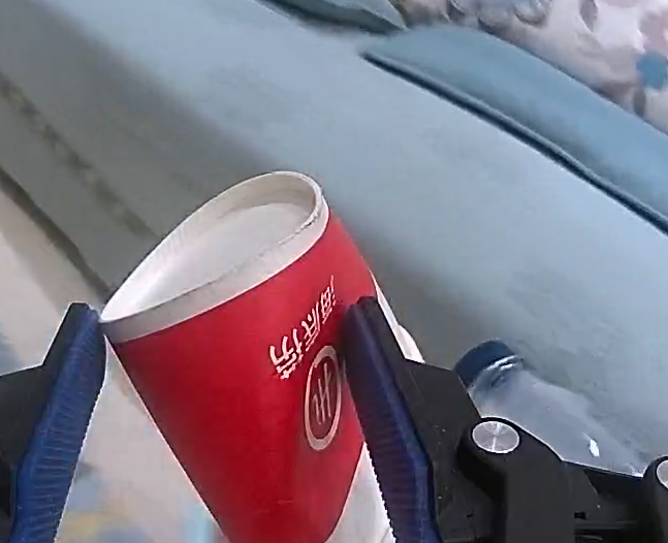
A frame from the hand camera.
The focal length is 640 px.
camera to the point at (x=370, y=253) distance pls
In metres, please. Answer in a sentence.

The depth is 0.626 metres.

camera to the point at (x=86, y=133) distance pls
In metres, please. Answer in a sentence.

The depth is 0.858 metres.

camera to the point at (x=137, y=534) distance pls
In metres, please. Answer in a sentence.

The depth is 0.297 metres.

